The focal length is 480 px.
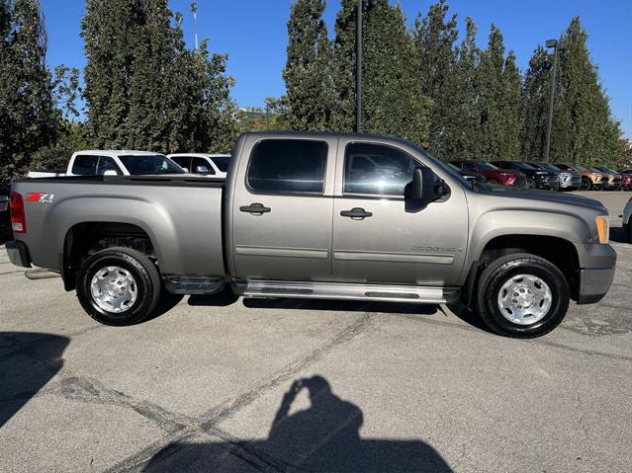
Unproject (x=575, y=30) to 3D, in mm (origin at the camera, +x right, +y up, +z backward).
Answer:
(19500, 15559, -36177)

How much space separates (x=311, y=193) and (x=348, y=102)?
14746mm

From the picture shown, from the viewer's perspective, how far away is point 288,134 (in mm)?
4597

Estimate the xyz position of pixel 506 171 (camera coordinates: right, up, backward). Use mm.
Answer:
(7896, 2701, -19884)

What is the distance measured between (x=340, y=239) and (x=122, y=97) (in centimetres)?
1346

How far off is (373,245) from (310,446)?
2.02 meters

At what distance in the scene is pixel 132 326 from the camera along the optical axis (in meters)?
4.74

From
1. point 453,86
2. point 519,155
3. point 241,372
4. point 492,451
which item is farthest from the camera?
point 519,155

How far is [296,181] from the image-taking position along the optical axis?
4465 mm

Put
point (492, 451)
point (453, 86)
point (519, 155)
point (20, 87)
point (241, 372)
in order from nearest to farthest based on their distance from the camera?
point (492, 451), point (241, 372), point (20, 87), point (453, 86), point (519, 155)

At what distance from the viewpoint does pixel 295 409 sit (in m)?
3.19

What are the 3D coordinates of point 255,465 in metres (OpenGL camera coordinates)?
(-0.33, -1.25, -2.62)

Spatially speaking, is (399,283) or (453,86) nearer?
(399,283)

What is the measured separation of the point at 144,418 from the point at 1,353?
1890 mm

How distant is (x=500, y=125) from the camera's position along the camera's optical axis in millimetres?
29778

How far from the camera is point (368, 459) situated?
8.77ft

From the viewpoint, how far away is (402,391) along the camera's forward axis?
3.44 m

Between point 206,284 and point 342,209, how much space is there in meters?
1.51

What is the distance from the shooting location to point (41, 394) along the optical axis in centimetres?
339

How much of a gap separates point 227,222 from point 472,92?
2685 cm

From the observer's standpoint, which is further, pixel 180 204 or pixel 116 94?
pixel 116 94

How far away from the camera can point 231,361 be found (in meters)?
3.92

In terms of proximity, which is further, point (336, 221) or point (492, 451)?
point (336, 221)
